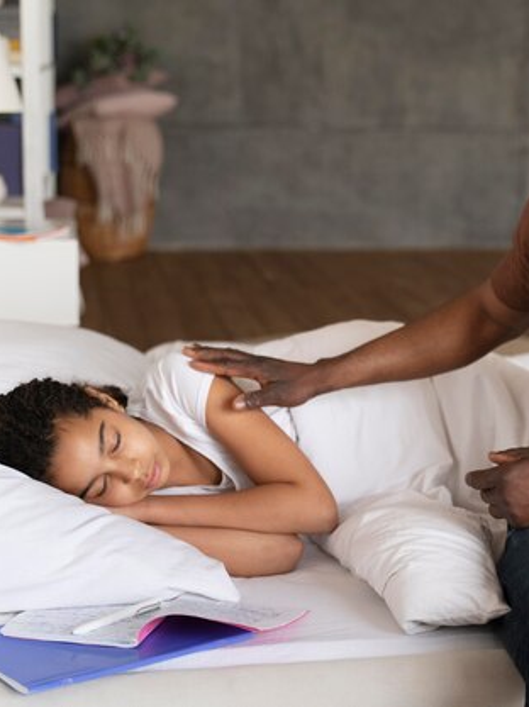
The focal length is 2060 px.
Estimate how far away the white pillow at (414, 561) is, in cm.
302.5
